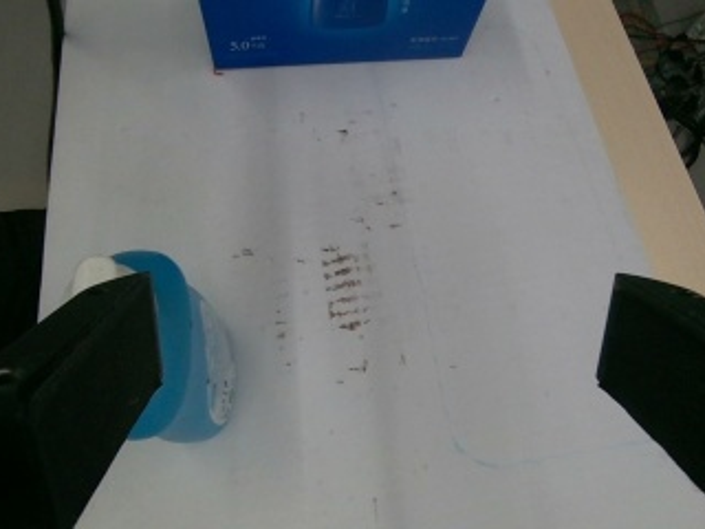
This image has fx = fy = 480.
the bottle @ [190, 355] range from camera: 8.3 in
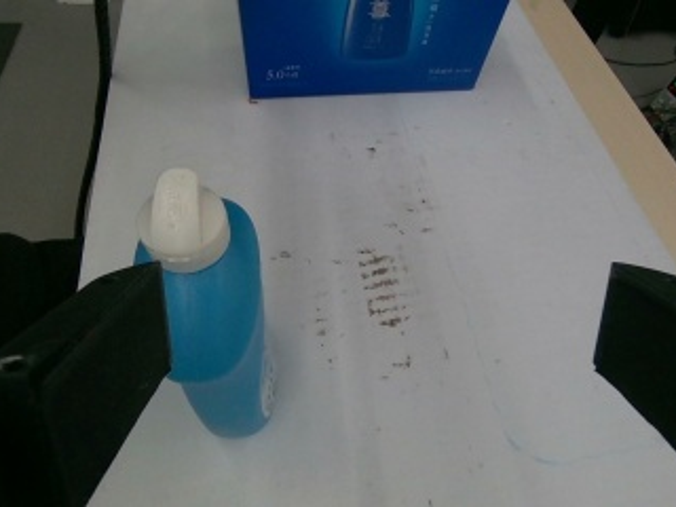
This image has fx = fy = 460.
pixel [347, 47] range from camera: 17.2 in
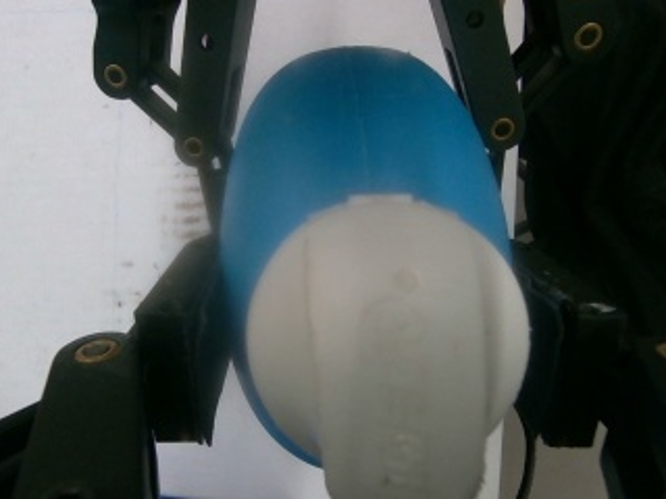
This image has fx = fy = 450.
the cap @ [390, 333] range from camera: 2.0 in
